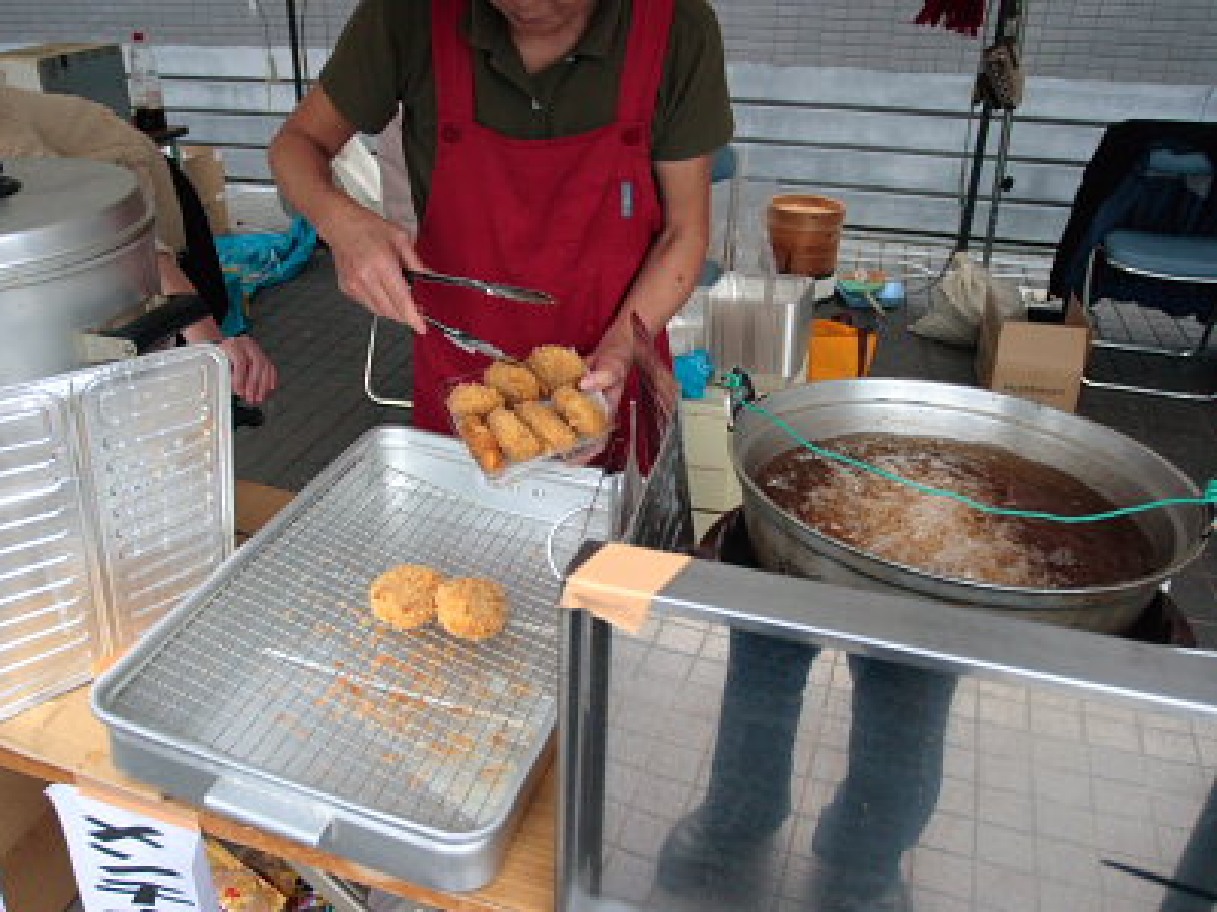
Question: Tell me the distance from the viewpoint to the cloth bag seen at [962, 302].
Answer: About 311 cm from the camera.

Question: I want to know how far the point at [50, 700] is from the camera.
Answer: The point at [50, 700] sits about 115 cm away.

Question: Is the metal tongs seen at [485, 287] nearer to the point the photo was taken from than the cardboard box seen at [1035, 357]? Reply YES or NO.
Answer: YES.

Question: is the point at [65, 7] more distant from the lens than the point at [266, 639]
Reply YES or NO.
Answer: YES.

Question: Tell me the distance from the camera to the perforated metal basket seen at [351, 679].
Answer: It's 110 cm away.

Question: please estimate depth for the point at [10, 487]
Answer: Looks like 105 cm.

